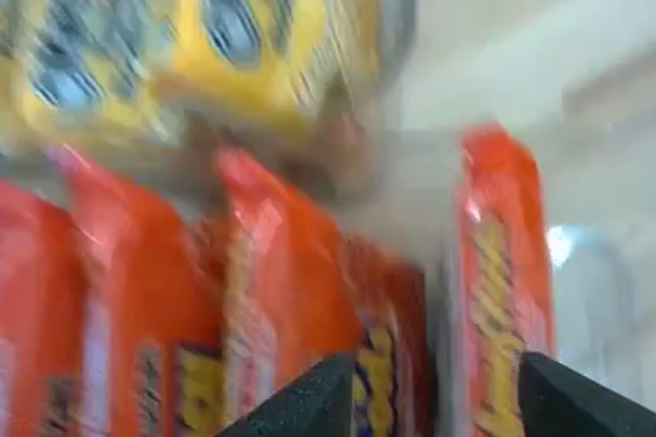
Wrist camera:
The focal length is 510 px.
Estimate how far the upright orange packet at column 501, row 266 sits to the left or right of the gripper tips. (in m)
0.022 right
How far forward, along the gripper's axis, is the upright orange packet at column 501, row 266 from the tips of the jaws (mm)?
46
